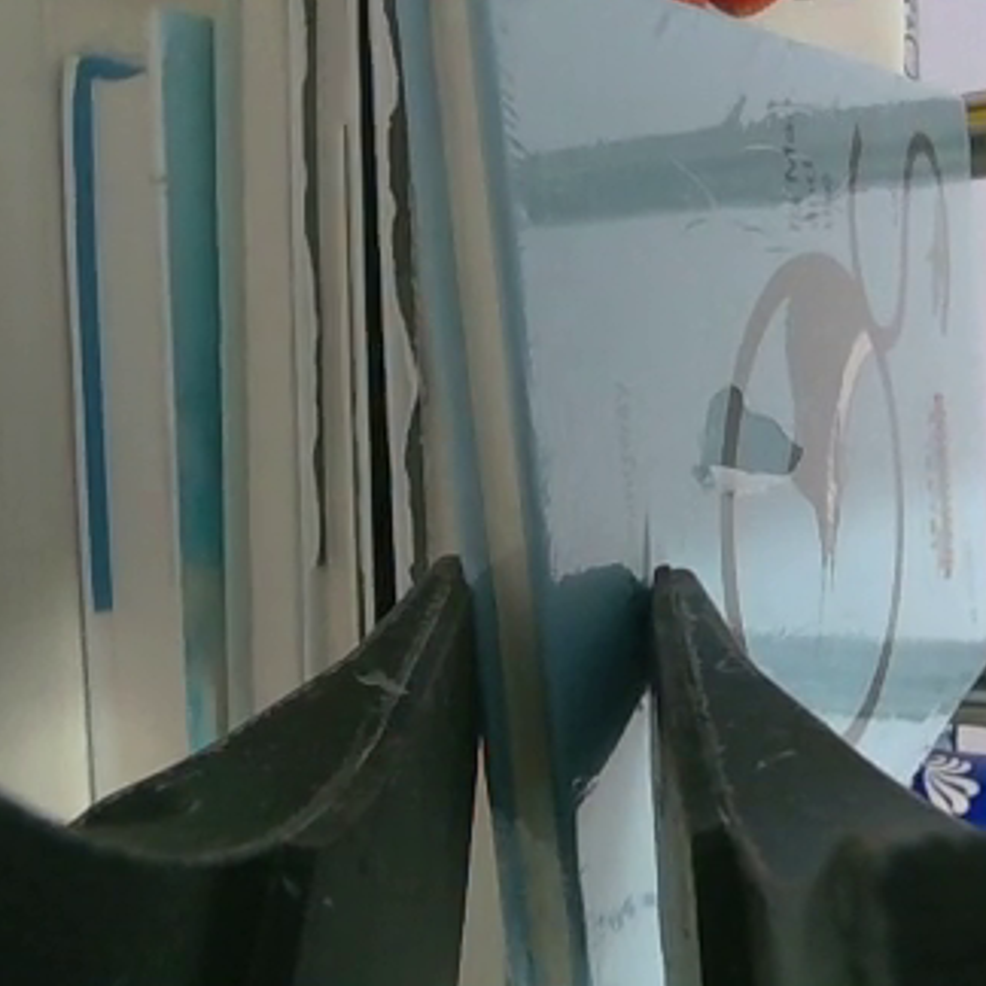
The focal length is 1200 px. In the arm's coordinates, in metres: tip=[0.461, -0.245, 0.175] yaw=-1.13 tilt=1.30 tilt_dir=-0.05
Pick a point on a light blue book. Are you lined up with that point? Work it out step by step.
Light blue book: at (695, 266)
Going straight down, the gripper lands at: (319, 590)
Gap right in the picture: about 0.020 m
Gap up in the picture: about 0.046 m
Picture right, in the arm's axes = (cos(yaw), sin(yaw)) = (cos(-1.13), sin(-1.13)) = (0.427, -0.904)
Picture up, in the arm's axes = (-sin(yaw), cos(yaw)) = (0.904, 0.427)
Move = gap right * picture right + gap up * picture up = 0.020 * (0.427, -0.904) + 0.046 * (0.904, 0.427) = (0.050, 0.002) m
New position = tip + move = (0.461, -0.245) + (0.050, 0.002) = (0.511, -0.243) m
Length of the move = sqrt(0.050^2 + 0.002^2) = 0.050 m
Lined up (within 0.02 m)? 0.050 >= 0.02, so no
